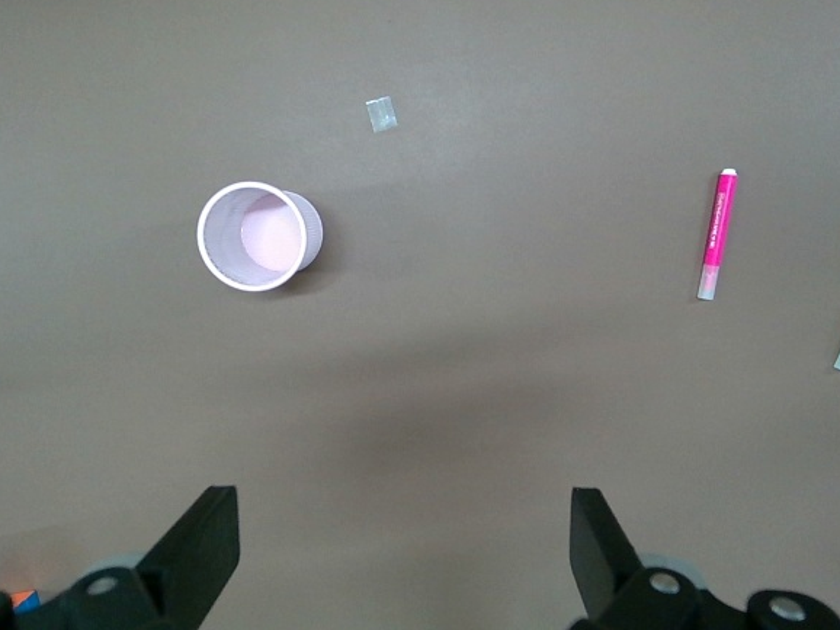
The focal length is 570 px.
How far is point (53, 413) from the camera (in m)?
0.576
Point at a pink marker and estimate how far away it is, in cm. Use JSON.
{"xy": [725, 189], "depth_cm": 55.1}
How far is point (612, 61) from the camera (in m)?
0.539
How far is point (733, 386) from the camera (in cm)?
58.8
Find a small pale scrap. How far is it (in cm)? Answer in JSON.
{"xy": [381, 109], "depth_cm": 54.1}
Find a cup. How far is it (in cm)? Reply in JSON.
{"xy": [260, 233], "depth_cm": 54.7}
